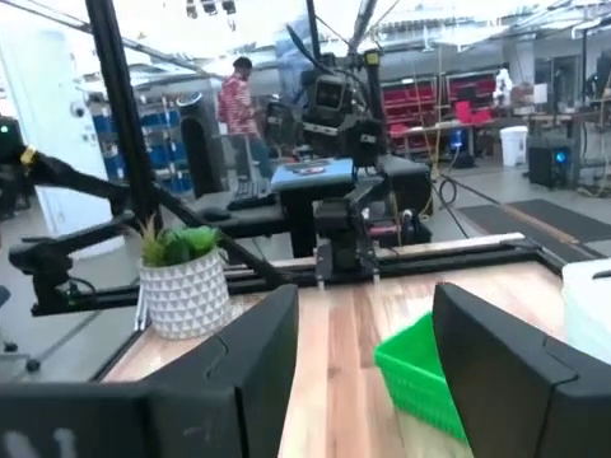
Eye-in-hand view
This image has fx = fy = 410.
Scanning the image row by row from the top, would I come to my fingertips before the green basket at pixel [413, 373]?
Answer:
Yes.
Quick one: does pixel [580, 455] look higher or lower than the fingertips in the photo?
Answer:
In the photo, pixel [580, 455] appears lower than the fingertips.
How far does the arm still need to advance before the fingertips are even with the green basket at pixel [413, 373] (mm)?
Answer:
258mm in the pointing direction.
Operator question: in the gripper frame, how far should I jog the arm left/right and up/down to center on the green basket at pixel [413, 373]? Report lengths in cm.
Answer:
It's 8.1cm right and 23.9cm down.
